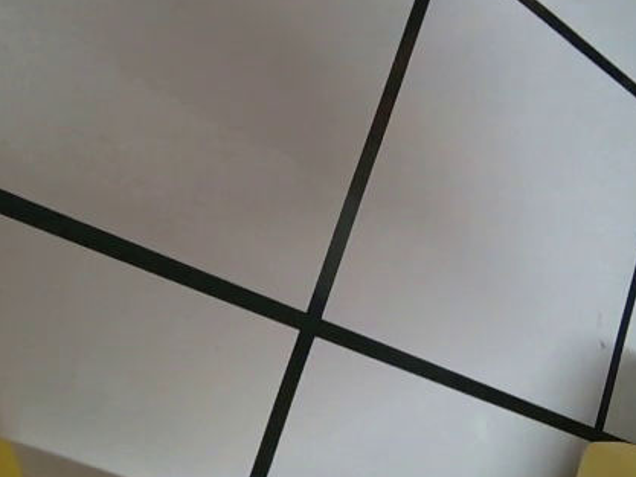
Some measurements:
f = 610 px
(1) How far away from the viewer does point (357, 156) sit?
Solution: Around 14 cm.
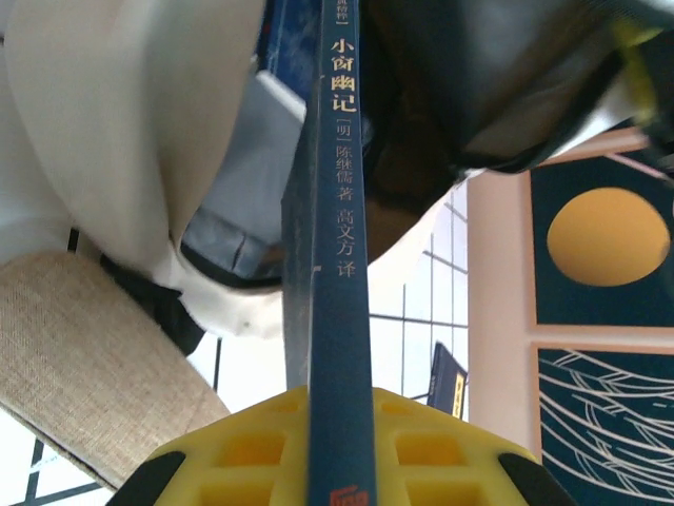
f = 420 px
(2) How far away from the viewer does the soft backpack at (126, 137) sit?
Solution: Around 18 cm.
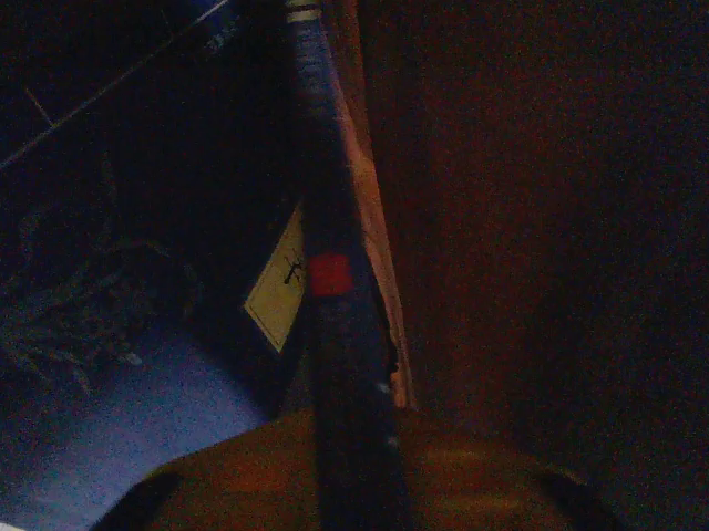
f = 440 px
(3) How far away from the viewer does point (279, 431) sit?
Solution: Around 8 cm.
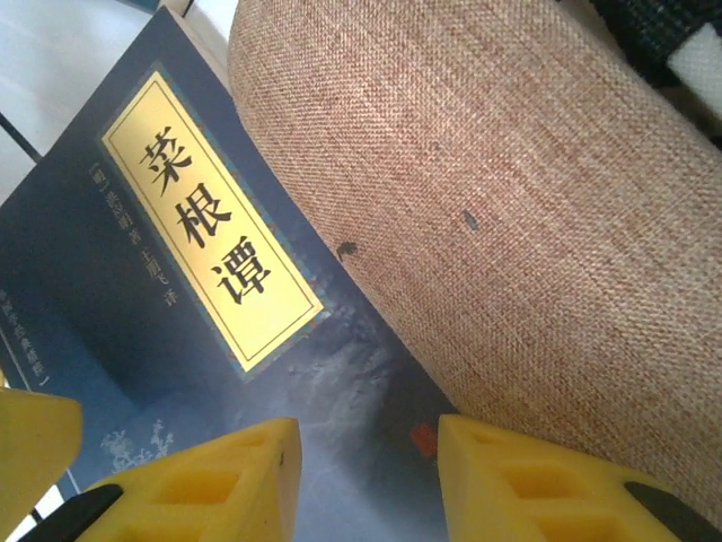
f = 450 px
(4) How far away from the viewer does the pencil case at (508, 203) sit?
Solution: Around 8 cm.
